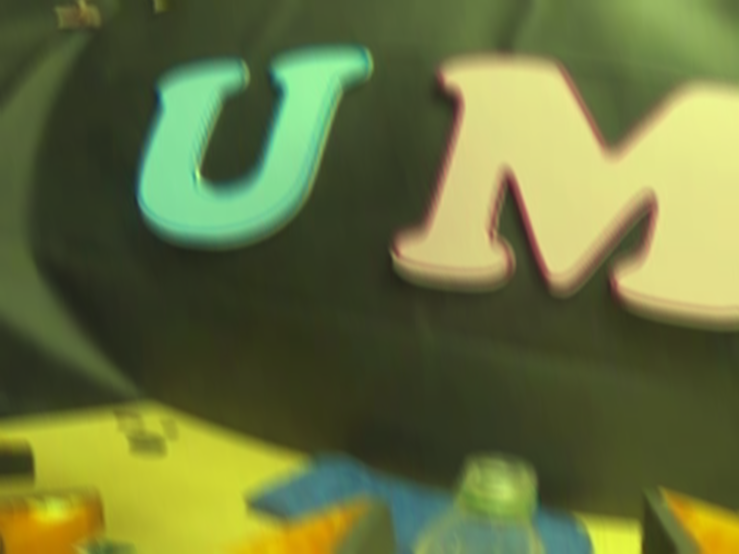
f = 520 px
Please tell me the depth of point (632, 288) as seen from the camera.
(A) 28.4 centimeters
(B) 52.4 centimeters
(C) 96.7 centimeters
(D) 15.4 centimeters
(B) 52.4 centimeters
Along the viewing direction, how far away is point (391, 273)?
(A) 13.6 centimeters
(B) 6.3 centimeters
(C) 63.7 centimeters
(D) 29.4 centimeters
(C) 63.7 centimeters
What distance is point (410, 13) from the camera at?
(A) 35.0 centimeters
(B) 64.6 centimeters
(B) 64.6 centimeters
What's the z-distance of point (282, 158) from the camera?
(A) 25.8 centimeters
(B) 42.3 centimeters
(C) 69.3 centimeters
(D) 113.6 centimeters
(C) 69.3 centimeters
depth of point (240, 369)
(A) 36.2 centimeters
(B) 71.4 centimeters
(B) 71.4 centimeters
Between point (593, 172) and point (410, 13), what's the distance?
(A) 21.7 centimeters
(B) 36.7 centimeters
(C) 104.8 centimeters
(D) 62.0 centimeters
(B) 36.7 centimeters
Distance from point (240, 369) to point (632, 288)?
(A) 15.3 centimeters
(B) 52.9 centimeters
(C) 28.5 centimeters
(B) 52.9 centimeters
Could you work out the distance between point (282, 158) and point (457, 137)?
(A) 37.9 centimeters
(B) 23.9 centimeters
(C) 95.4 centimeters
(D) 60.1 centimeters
(B) 23.9 centimeters
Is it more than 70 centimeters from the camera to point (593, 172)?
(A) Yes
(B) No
(B) No
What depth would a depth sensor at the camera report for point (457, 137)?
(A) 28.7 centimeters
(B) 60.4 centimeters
(B) 60.4 centimeters
